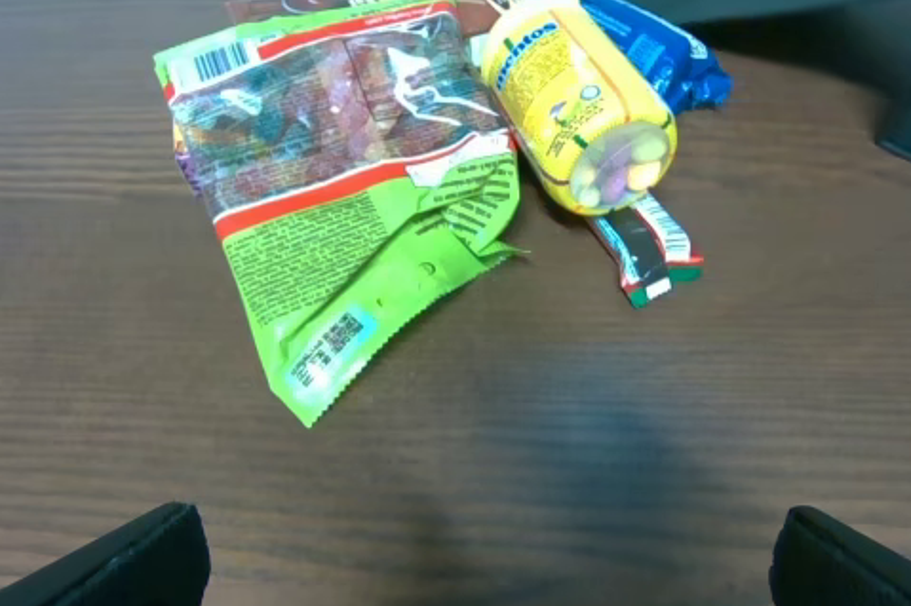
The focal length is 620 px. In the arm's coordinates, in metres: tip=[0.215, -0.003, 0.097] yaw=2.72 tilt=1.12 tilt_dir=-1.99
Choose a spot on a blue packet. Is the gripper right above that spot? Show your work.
Blue packet: pixel (666, 54)
Where the gripper would land: below the picture
Gap right in the picture ~ 0.091 m
Gap up in the picture ~ 0.263 m
Picture right, in the arm's axes = (cos(yaw), sin(yaw)) = (cos(2.72), sin(2.72)) = (-0.912, 0.409)
Picture up, in the arm's axes = (-sin(yaw), cos(yaw)) = (-0.409, -0.912)
Move = gap right * picture right + gap up * picture up = 0.091 * (-0.912, 0.409) + 0.263 * (-0.409, -0.912) = (-0.191, -0.203) m
Goal = tip + move = (0.215, -0.003) + (-0.191, -0.203) = (0.024, -0.206) m
Length of the move = sqrt((-0.191)**2 + (-0.203)**2) = 0.279 m
Lined up (within 0.02 m)? 0.279 >= 0.02, so no
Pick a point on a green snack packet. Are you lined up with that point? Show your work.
Green snack packet: pixel (341, 128)
Where the gripper would land: below the picture
Gap right in the picture ~ -0.060 m
Gap up in the picture ~ 0.189 m
Picture right, in the arm's axes = (cos(yaw), sin(yaw)) = (cos(2.72), sin(2.72)) = (-0.912, 0.409)
Picture up, in the arm's axes = (-sin(yaw), cos(yaw)) = (-0.409, -0.912)
Move = gap right * picture right + gap up * picture up = -0.060 * (-0.912, 0.409) + 0.189 * (-0.409, -0.912) = (-0.023, -0.197) m
Goal = tip + move = (0.215, -0.003) + (-0.023, -0.197) = (0.192, -0.200) m
Length of the move = sqrt((-0.023)**2 + (-0.197)**2) = 0.198 m
Lined up (within 0.02 m)? 0.198 >= 0.02, so no
